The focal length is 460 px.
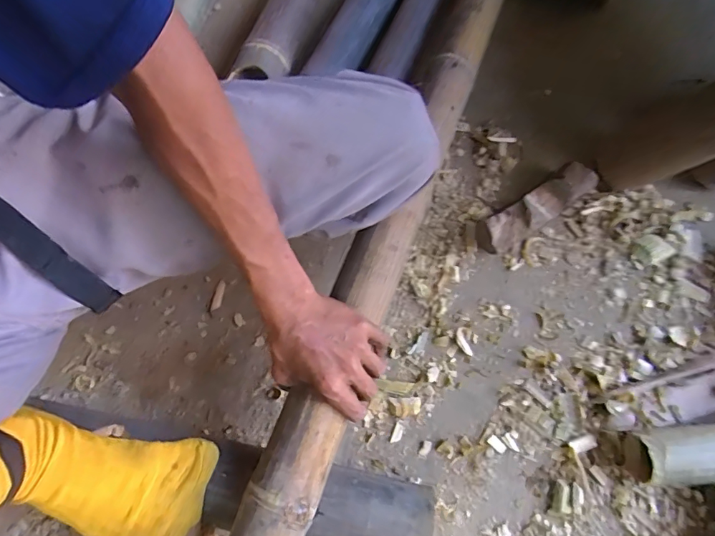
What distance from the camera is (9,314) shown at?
32.9 cm

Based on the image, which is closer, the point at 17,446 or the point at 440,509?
the point at 17,446

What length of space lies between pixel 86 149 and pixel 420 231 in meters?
0.373

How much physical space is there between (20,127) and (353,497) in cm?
40.6

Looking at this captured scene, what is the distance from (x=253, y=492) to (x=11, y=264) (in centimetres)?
25.5

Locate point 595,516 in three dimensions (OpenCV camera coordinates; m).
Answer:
(0.247, 0.257, 0.473)

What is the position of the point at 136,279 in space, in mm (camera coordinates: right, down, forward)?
(-190, 10, 392)

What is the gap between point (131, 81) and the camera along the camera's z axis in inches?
10.47

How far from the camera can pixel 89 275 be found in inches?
14.45

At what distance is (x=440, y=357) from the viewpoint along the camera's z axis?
529 millimetres

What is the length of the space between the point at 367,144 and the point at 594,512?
0.439 metres

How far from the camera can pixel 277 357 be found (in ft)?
1.324

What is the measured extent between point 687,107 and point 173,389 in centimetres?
64.4

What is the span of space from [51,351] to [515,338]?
47.0cm

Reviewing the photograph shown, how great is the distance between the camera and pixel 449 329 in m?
0.539

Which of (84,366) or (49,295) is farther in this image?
(84,366)

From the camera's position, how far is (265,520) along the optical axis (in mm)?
369

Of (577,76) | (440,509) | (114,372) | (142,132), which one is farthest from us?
(577,76)

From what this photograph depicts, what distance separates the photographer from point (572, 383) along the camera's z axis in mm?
515

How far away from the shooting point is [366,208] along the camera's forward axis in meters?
0.409

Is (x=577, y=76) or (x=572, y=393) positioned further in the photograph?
(x=577, y=76)

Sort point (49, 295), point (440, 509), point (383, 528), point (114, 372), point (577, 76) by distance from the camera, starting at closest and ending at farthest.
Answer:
point (49, 295), point (383, 528), point (440, 509), point (114, 372), point (577, 76)

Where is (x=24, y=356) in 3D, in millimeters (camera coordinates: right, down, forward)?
(-253, 67, 347)
